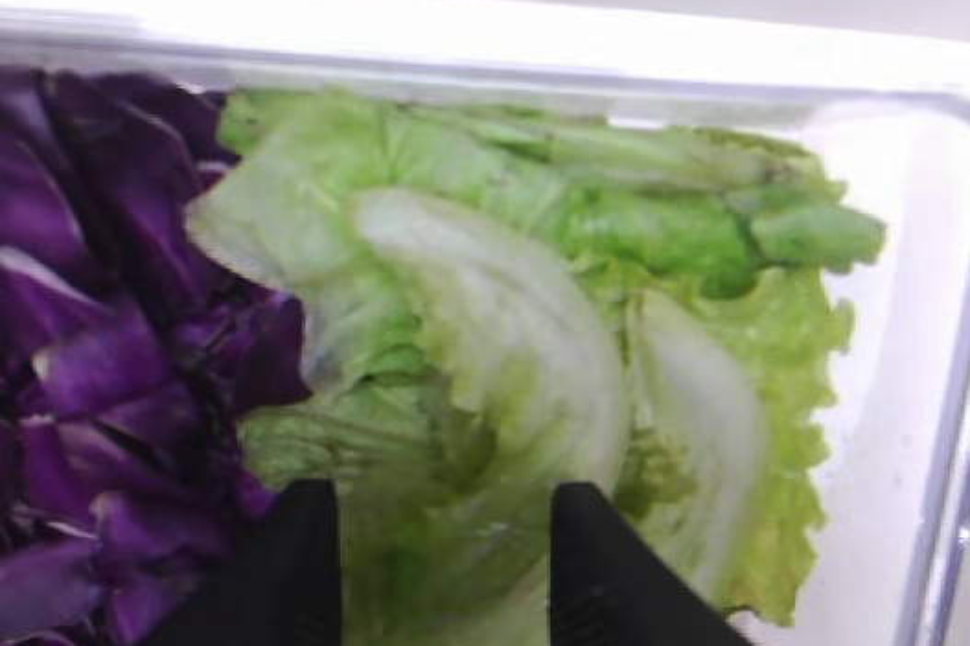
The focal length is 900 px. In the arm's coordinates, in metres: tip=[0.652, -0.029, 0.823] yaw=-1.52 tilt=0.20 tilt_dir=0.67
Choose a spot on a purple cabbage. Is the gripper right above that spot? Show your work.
Purple cabbage: pixel (30, 387)
Spot straight below the gripper: (452, 520)
Offset right in the image ≈ -0.068 m
Offset up in the image ≈ 0.013 m
Image right, in the arm's axes = (cos(yaw), sin(yaw)) = (cos(-1.52), sin(-1.52)) = (0.051, -0.999)
Image up, in the arm's axes = (-sin(yaw), cos(yaw)) = (0.999, 0.051)
Move = offset right * image right + offset up * image up = -0.068 * (0.051, -0.999) + 0.013 * (0.999, 0.051) = (0.010, 0.069) m
New position = tip + move = (0.652, -0.029) + (0.010, 0.069) = (0.662, 0.040) m
Distance to move = sqrt(0.010^2 + 0.069^2) = 0.070 m
Lined up (within 0.02 m)? 0.070 >= 0.02, so no
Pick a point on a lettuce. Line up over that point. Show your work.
Lettuce: pixel (532, 387)
Spot straight below the gripper: (452, 520)
Offset right in the image ≈ 0.011 m
Offset up in the image ≈ 0.020 m
Image right, in the arm's axes = (cos(yaw), sin(yaw)) = (cos(-1.52), sin(-1.52)) = (0.051, -0.999)
Image up, in the arm's axes = (-sin(yaw), cos(yaw)) = (0.999, 0.051)
Move = offset right * image right + offset up * image up = 0.011 * (0.051, -0.999) + 0.020 * (0.999, 0.051) = (0.021, -0.010) m
New position = tip + move = (0.652, -0.029) + (0.021, -0.010) = (0.673, -0.039) m
Distance to move = sqrt(0.021^2 + (-0.010)^2) = 0.023 m
Lined up before moving (within 0.02 m)? 0.023 >= 0.02, so no
